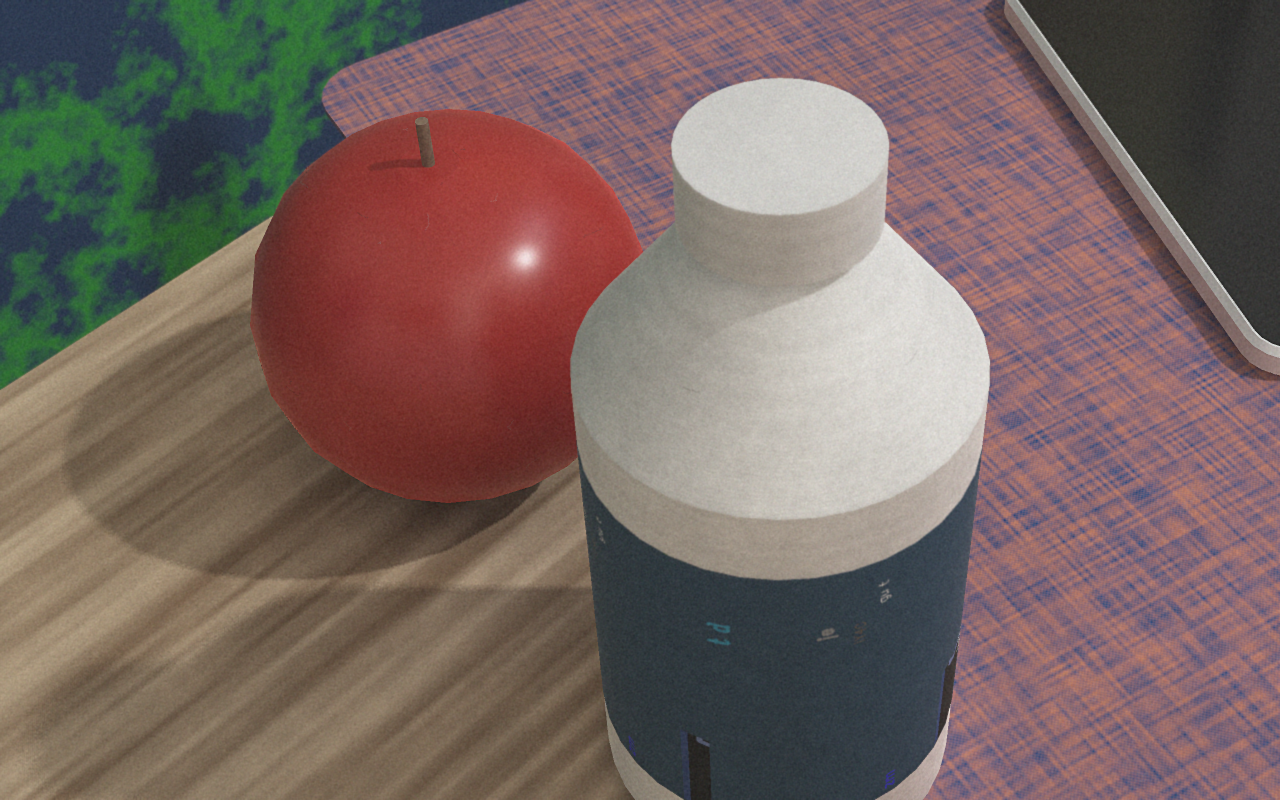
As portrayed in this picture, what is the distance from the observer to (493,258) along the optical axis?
1.160 ft

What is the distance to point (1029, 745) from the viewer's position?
1.164 ft

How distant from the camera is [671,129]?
48.8 cm

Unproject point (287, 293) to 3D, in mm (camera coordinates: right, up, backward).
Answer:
(-67, 20, -362)

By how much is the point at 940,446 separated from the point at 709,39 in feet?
0.858

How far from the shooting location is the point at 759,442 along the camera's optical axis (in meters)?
0.269

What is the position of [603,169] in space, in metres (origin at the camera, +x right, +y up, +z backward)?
(-0.009, 0.058, -0.478)

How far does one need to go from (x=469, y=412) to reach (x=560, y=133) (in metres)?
0.150

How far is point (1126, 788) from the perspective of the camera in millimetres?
347

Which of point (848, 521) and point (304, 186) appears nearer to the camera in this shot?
point (848, 521)

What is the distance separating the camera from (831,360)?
267mm

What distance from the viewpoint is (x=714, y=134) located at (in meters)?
0.264

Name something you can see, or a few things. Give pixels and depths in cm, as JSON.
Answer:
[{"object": "bottle", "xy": [779, 468], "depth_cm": 26.9}]

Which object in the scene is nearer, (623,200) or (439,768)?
(439,768)

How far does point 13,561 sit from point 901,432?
0.705ft

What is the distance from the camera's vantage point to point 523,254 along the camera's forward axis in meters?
0.355

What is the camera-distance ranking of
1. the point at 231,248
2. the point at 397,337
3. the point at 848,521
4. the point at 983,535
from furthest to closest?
the point at 231,248, the point at 983,535, the point at 397,337, the point at 848,521
